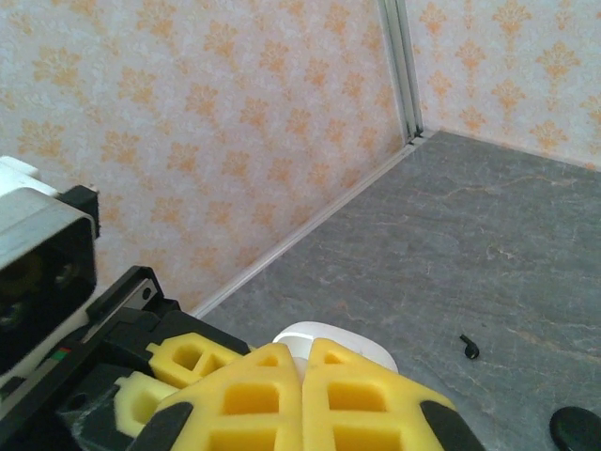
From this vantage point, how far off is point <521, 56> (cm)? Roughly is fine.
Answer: 57 cm
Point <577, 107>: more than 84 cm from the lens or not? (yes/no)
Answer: No
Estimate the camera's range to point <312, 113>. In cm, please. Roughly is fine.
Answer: 70 cm
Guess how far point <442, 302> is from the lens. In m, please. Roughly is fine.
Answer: 0.50 m
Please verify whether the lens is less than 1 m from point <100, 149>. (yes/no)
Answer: Yes
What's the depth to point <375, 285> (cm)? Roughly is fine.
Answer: 55 cm
